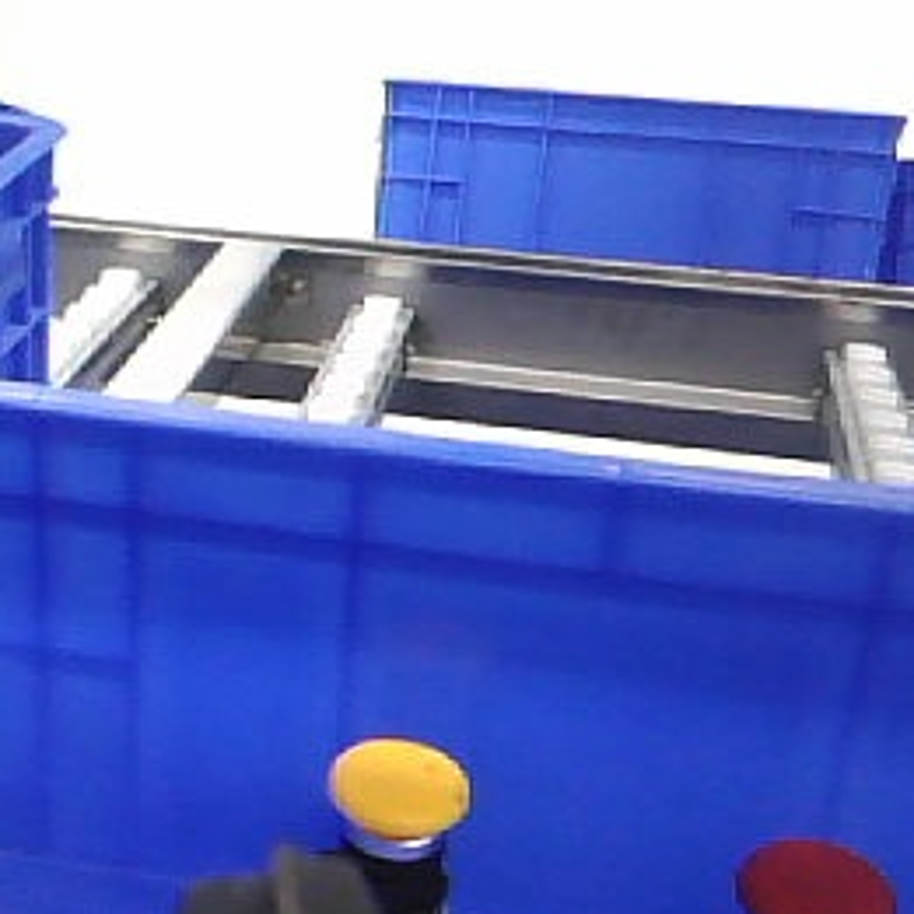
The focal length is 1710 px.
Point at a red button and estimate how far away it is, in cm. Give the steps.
Pixel: (817, 898)
Endpoints: (740, 894), (894, 894)
Span in the image = 894 − 740 = 154 px
Physical span ≈ 3.6 cm
Depth = focal length × physical span / span in the image = 1710 × 3.6 / 154 = 40.0 cm
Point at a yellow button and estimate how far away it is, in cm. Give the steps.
Pixel: (397, 786)
Endpoints: (330, 789), (467, 789)
Span in the image = 467 − 330 = 137 px
Physical span ≈ 3.5 cm
Depth = focal length × physical span / span in the image = 1710 × 3.5 / 137 = 43.7 cm
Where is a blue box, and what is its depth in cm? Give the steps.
Pixel: (779, 190)
Endpoints: (385, 159), (888, 200)
Span in the image = √((888 − 385)² + (200 − 159)²) = 505 px
Physical span ≈ 35.0 cm
Depth = focal length × physical span / span in the image = 1710 × 35.0 / 505 = 118.5 cm
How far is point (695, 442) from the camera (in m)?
1.041
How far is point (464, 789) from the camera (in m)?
0.444
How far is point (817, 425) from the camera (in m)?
1.020
